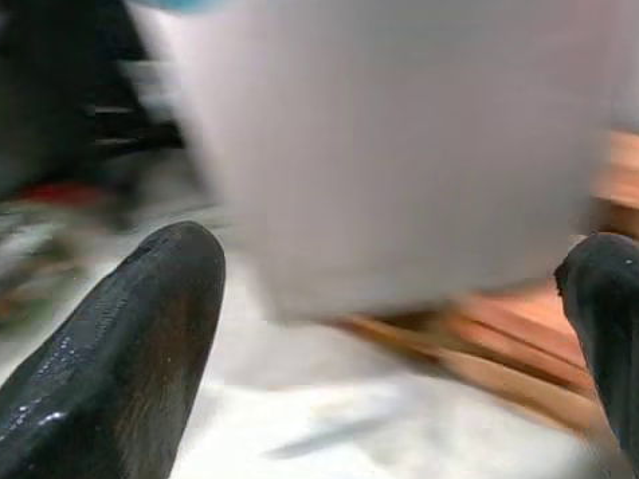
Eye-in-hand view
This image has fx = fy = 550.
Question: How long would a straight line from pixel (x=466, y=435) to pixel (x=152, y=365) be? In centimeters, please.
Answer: 85.1cm

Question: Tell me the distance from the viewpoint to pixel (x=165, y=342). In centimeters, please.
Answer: 7.5cm

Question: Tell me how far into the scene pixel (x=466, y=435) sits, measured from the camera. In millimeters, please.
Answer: 831mm

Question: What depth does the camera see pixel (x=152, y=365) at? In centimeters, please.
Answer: 7.1cm

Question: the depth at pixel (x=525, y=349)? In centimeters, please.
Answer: 78.4cm

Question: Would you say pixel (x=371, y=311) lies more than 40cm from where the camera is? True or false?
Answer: true

